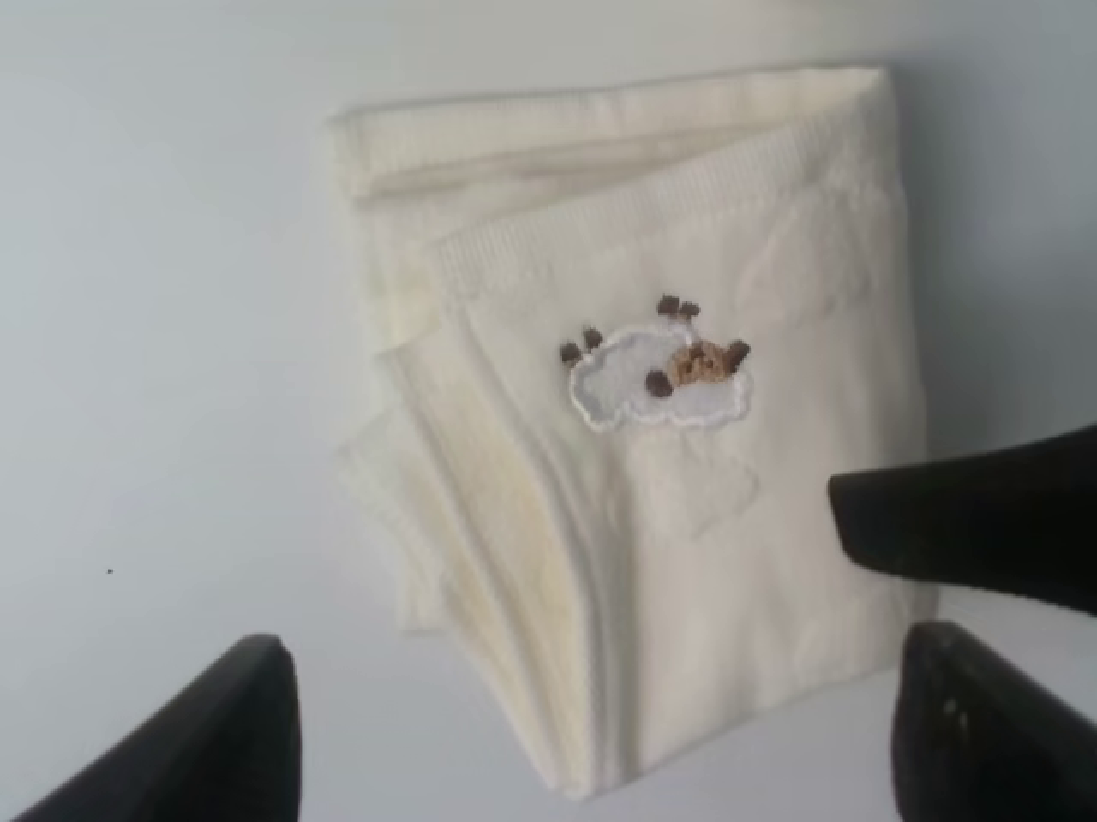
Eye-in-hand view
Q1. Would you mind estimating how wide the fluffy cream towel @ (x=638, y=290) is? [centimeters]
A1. about 14.4 cm

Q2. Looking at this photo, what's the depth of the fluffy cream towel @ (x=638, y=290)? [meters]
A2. about 0.243 m

